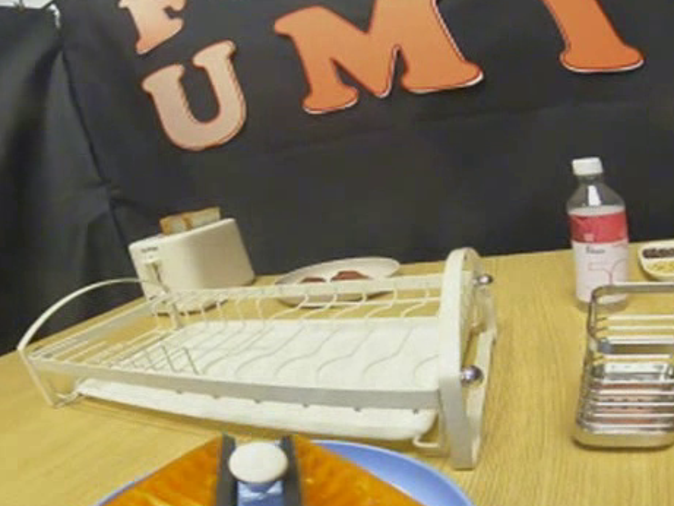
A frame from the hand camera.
What's the camera's distance to the spot @ (259, 467)?
The camera sees the spot @ (259, 467) at a depth of 11.4 centimetres.

Need to know how much deeper the white dish rack @ (301, 354) is than point (203, 410).
Seen from the camera, the white dish rack @ (301, 354) lies further off than point (203, 410) by about 11.6 centimetres.

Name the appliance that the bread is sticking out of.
The white toaster

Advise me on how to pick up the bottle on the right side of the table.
Grip it gently around the middle and keep it upright, so that it isn't squashed or tipped over.

How far is the white toaster @ (189, 253) from me, looking through this camera?
From where the picture was taken, the white toaster @ (189, 253) is about 70.1 centimetres away.

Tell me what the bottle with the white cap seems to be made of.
It seems to be made of clear plastic.

How far back from point (603, 48) is point (57, 291) along the optical axis?
From the camera, point (57, 291) is more distant than point (603, 48) by 36.1 centimetres.

